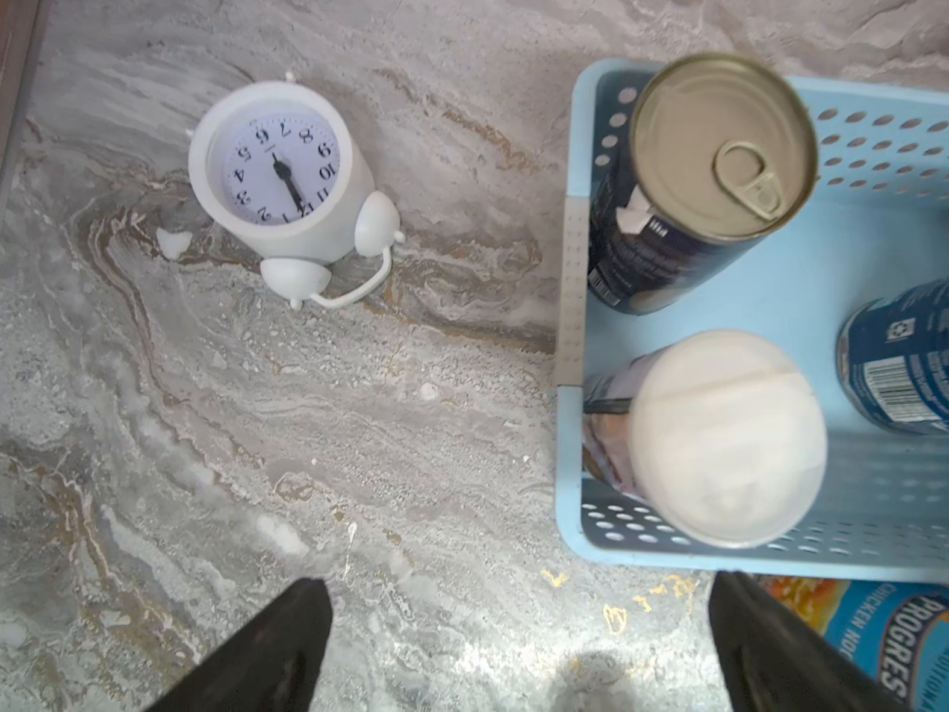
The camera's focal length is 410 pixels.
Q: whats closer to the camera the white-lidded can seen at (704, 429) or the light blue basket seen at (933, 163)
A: The white-lidded can
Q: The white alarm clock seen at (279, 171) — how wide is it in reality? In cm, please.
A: 7.6 centimetres
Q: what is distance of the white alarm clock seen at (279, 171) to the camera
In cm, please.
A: 22.4 centimetres
